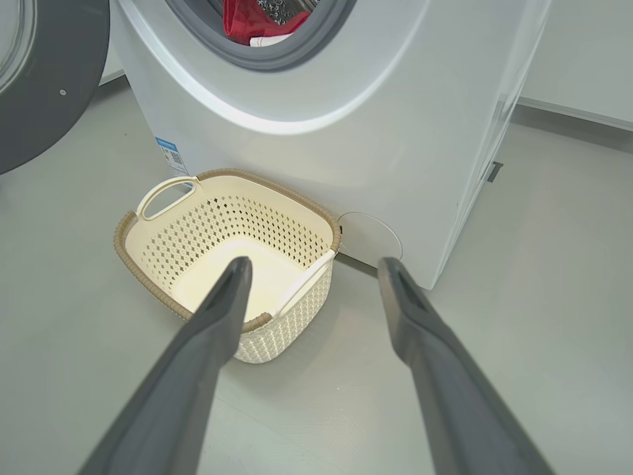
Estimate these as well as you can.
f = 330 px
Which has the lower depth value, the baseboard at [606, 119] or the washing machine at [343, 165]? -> the washing machine
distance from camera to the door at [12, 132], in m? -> 0.400 m
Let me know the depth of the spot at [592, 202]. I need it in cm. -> 69.6 cm
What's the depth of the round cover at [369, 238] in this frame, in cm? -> 50.9 cm
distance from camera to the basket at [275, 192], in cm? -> 52.4 cm
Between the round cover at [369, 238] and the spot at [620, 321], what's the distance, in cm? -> 41.2 cm
